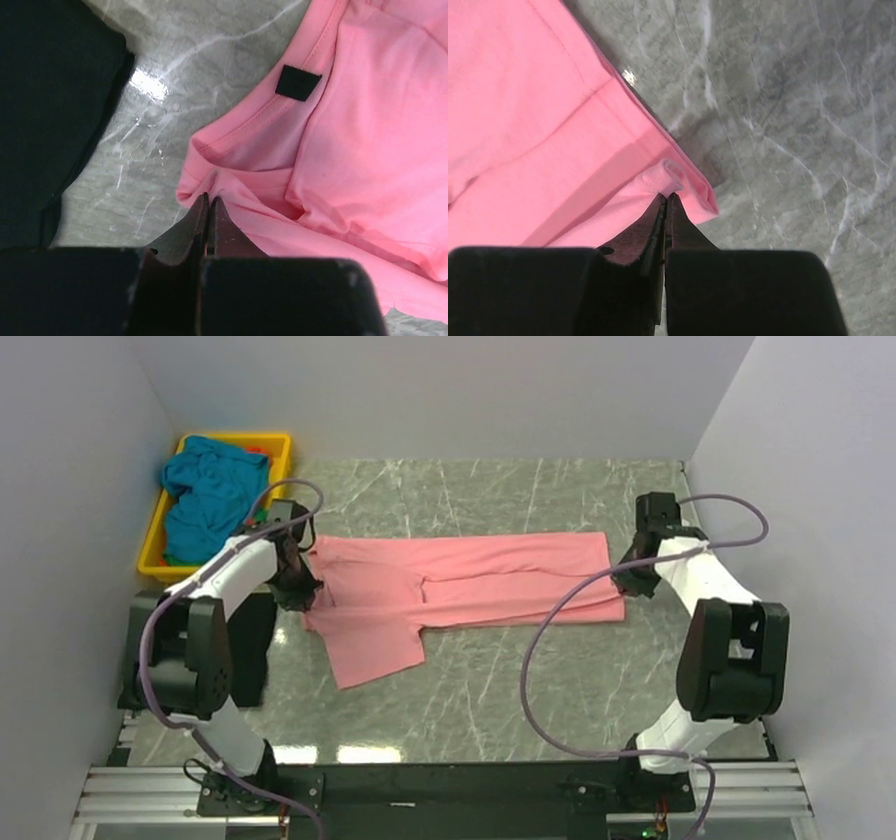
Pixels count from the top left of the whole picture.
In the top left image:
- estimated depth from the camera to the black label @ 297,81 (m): 0.154
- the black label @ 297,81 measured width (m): 0.021
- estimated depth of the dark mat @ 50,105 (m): 0.135
